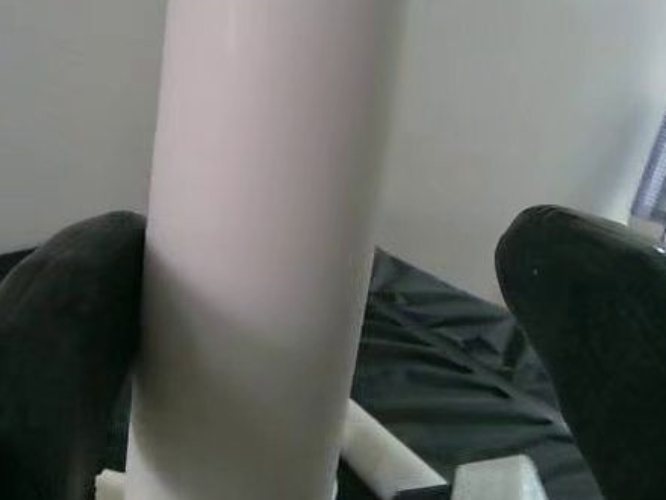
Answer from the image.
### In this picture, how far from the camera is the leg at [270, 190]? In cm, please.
Somewhere near 7.4 cm.

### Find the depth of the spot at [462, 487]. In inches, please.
The spot at [462, 487] sits about 2.8 in away.

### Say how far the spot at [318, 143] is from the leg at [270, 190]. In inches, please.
Just about 0.3 in.

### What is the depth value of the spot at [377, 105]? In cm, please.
About 7.7 cm from the camera.

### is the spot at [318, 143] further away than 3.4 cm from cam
yes

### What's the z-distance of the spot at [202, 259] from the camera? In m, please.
Somewhere near 0.077 m.

